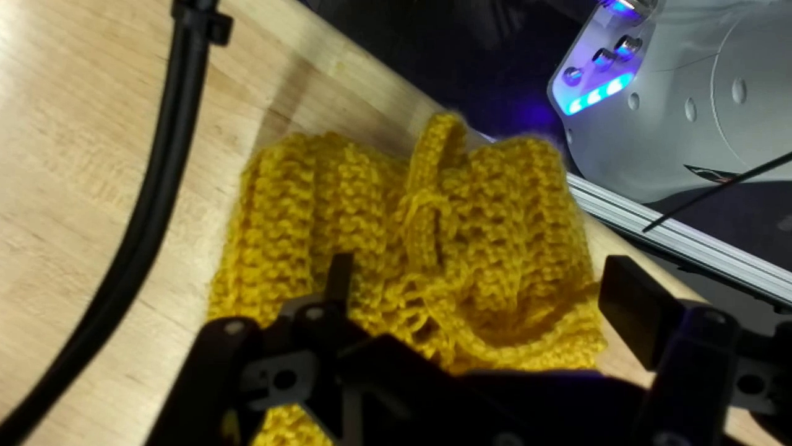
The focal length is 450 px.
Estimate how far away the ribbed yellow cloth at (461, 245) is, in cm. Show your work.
Actual size ≈ 13.7 cm
Endpoints: (240, 196), (591, 274)
Size in pixels = √((591 − 240)² + (274 − 196)²) = 360 px
Distance from the camera = focal length × actual size ÷ size in pixels = 450 × 13.7 ÷ 360 = 17.1 cm
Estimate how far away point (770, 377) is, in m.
0.111
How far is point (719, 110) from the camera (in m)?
0.267
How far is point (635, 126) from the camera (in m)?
0.332
